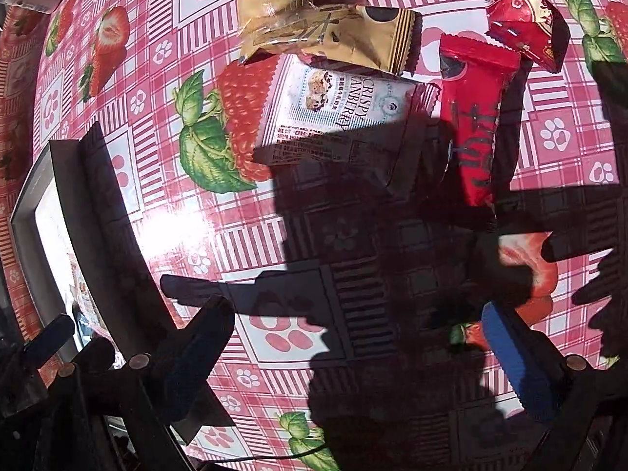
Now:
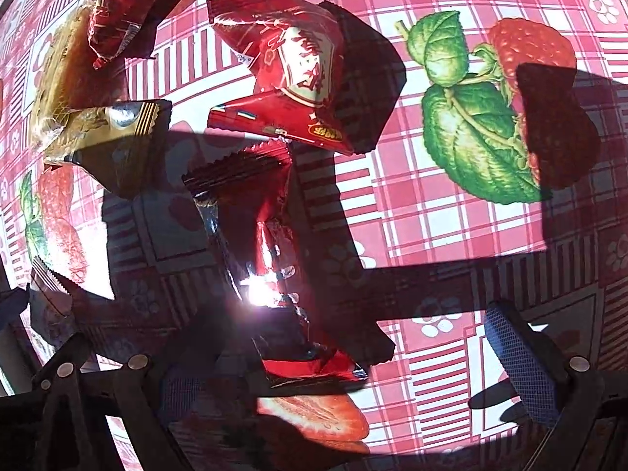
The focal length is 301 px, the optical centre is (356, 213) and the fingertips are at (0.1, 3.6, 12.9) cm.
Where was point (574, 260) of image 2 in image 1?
out of view
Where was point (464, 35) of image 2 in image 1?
[594, 9]
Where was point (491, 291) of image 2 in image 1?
[627, 164]
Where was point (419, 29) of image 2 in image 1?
[572, 1]
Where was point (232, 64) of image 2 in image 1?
out of view
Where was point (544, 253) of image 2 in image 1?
out of view
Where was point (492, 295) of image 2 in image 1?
[627, 167]
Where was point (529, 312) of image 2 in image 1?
out of view
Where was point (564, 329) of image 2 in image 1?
out of view
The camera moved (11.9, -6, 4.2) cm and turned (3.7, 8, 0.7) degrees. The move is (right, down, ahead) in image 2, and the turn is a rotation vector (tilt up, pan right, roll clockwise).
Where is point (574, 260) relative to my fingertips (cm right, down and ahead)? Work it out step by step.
Same point in image 1: out of view, so can't triangulate
Estimated depth: about 11.8 cm
Right of the camera: about 10.7 cm
Down from the camera: about 2.3 cm
From the fingertips = (right, down, depth) - fingertips = (10.7, 2.3, 11.8) - (0.1, 3.6, 12.9) = (10.6, -1.3, -1.1) cm
If I closed now, would that point be between the fingertips? no
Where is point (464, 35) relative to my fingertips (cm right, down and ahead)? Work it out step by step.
Same point in image 1: (594, 9)
Lens distortion: too large to triangulate
Estimated depth: about 10.9 cm
Right of the camera: about 4.7 cm
Down from the camera: about -7.8 cm
From the fingertips = (right, down, depth) - fingertips = (4.7, -7.8, 10.9) - (0.1, 3.6, 12.9) = (4.6, -11.4, -2.0) cm
If I closed now, would that point be between the fingertips? no
